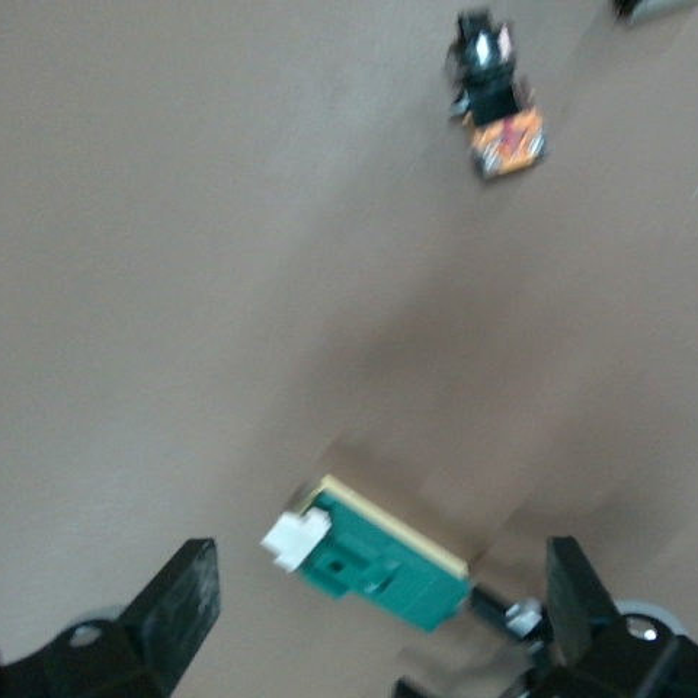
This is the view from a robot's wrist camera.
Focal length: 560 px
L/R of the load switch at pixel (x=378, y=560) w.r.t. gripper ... left
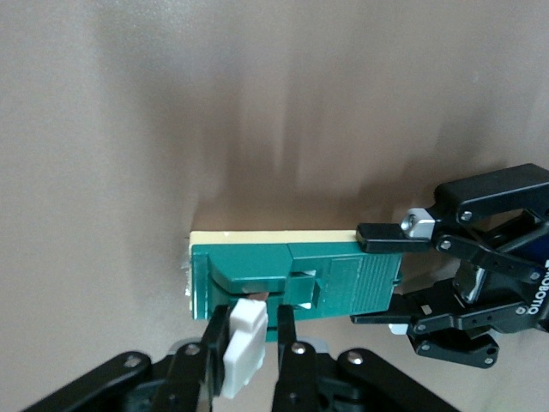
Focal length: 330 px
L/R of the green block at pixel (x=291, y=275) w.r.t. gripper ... right
